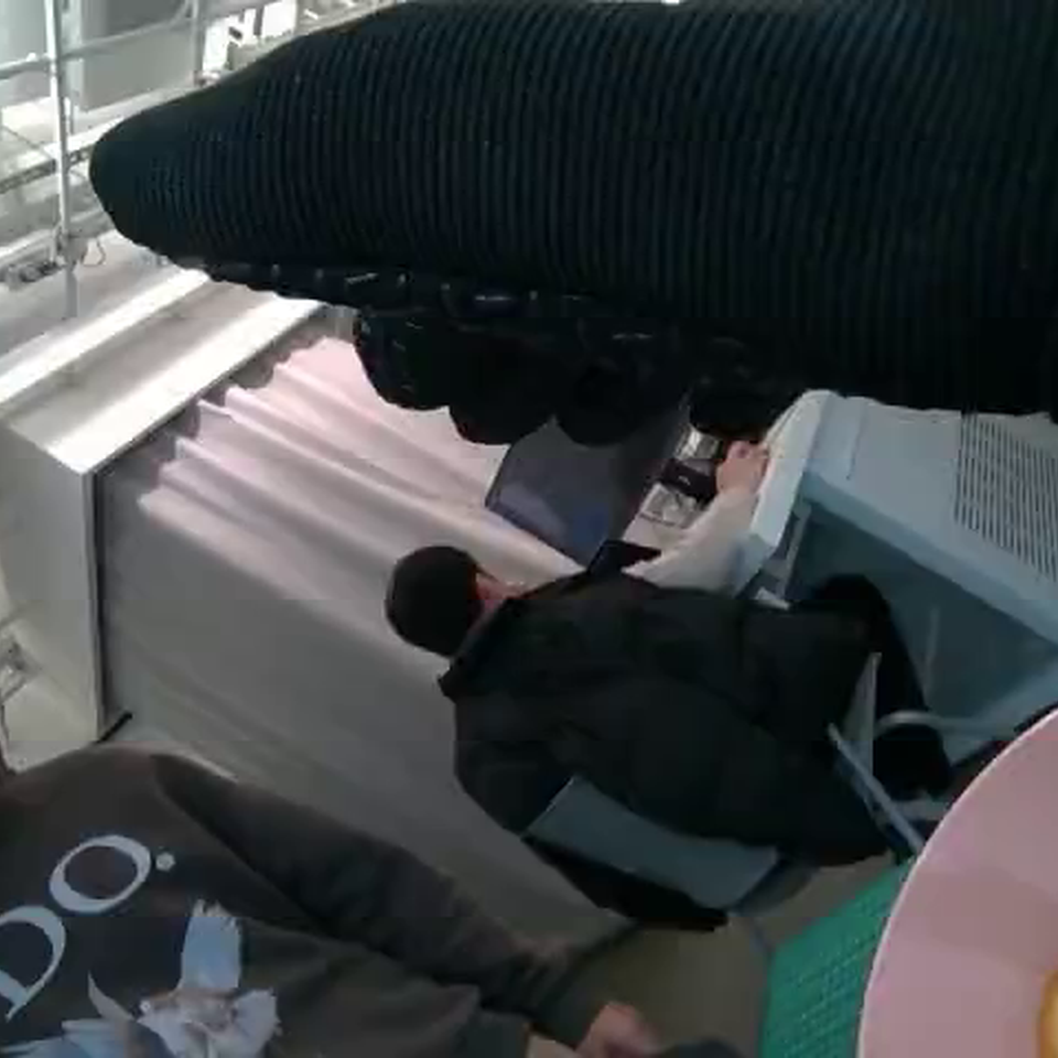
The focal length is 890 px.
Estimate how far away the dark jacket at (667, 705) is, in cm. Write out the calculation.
Physical span ~ 30.8 cm
Endpoints: (656, 819), (679, 591)
Span in the image = sqrt((679 - 656)**2 + (819 - 591)**2) = 229 px
Depth = focal length * physical span / span in the image = 890 * 30.8 / 229 = 119.7 cm
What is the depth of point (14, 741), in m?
3.824
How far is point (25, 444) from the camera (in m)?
2.901
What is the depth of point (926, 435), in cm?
174.2
